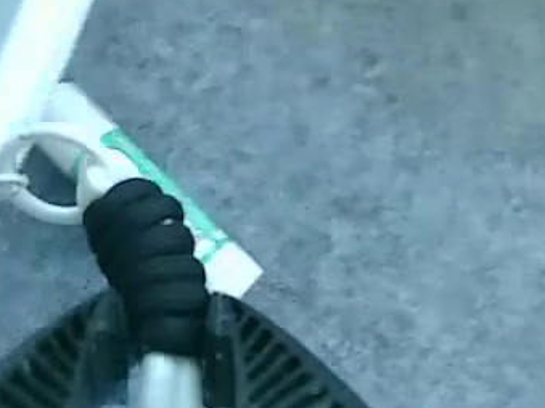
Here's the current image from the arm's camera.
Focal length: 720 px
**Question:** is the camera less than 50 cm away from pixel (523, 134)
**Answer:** yes

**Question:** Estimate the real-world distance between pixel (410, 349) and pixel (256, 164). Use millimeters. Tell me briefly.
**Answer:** Straight-line distance, pixel (410, 349) to pixel (256, 164): 71 mm.

